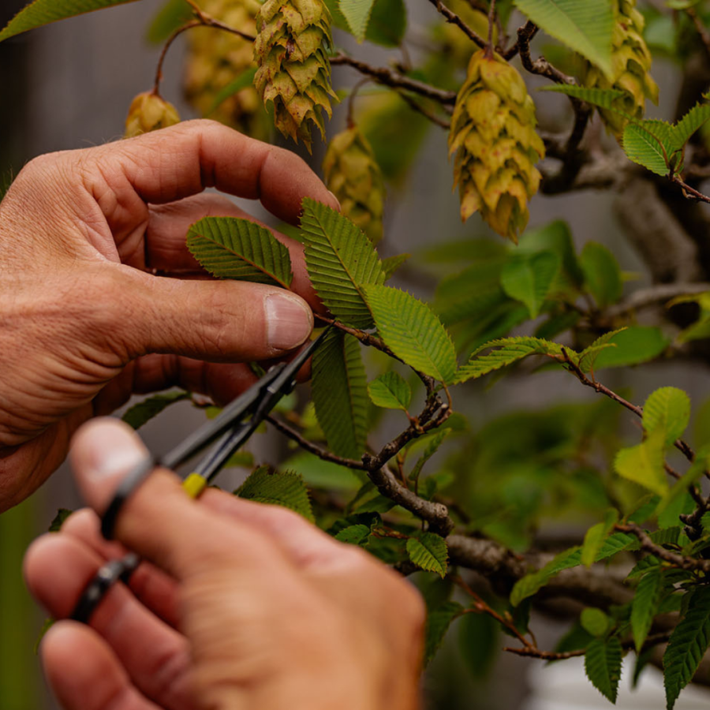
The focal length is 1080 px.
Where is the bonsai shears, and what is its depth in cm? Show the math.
Pixel: (203, 472)
Edges: (71, 616), (326, 330)
Apparent span = sqrt((326 - 71)**2 + (616 - 330)**2) = 383 px
Actual span ~ 13.6 cm
Depth = focal length * actual span / apparent span = 1080 * 13.6 / 383 = 38.3 cm
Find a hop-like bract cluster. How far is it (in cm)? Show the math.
Pixel: (495, 144)
Edges: (483, 50), (504, 236)
Apparent span = sqrt((504 - 483)**2 + (236 - 50)**2) = 187 px
Actual span ~ 7.6 cm
Depth = focal length * actual span / apparent span = 1080 * 7.6 / 187 = 43.9 cm
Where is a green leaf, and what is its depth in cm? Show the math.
Pixel: (340, 263)
Edges: (308, 198), (365, 327)
Apparent span = sqrt((365 - 308)**2 + (327 - 198)**2) = 141 px
Actual span ~ 5.5 cm
Depth = focal length * actual span / apparent span = 1080 * 5.5 / 141 = 42.1 cm
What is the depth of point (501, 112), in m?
0.436
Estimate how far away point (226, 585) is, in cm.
31.3
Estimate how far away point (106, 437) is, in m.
0.337
